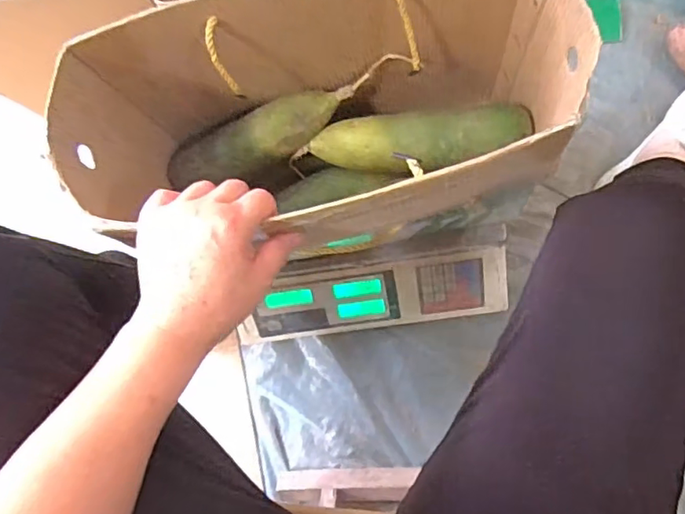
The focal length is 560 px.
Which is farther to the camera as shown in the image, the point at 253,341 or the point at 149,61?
the point at 253,341

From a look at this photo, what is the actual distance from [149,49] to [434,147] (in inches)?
10.28

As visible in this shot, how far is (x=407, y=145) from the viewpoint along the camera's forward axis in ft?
1.782

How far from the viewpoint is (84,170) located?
448 mm

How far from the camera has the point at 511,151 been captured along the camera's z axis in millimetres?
374

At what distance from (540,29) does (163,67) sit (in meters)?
0.315

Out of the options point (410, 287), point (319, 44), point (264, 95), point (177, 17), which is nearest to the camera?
point (177, 17)

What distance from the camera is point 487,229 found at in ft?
2.039

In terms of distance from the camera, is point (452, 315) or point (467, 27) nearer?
point (467, 27)

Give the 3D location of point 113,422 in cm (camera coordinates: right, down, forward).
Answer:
(-12.5, 9.1, 31.7)

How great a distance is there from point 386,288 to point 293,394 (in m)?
0.190

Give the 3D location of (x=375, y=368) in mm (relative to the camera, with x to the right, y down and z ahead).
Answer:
(42, 143, 723)

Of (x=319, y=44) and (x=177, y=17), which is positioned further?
(x=319, y=44)

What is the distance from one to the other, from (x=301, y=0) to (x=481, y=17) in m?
0.158

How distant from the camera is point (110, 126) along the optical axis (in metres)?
0.486

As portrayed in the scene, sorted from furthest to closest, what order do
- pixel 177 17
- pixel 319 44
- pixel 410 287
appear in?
1. pixel 410 287
2. pixel 319 44
3. pixel 177 17

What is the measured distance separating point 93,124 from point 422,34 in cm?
29.0

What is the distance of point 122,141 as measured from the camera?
50.6 centimetres

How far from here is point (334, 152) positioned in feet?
1.846

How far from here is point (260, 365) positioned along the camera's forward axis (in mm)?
740

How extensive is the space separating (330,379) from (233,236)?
408mm

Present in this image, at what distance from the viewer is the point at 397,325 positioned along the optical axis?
0.719 metres

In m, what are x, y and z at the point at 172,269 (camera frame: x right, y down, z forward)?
(-0.107, 0.008, 0.362)
